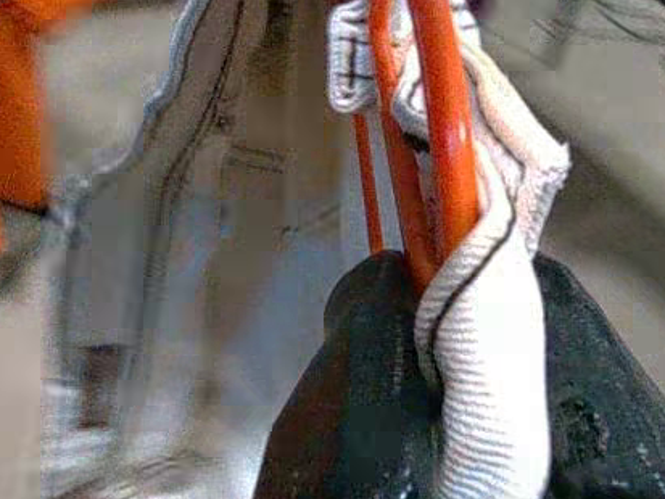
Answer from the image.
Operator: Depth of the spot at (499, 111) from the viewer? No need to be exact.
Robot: 71 mm.
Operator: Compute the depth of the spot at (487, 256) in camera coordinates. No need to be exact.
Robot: 61 mm.
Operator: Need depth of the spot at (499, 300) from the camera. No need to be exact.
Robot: 59 mm.
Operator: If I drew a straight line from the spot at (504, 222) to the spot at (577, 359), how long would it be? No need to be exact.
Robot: 15 mm.
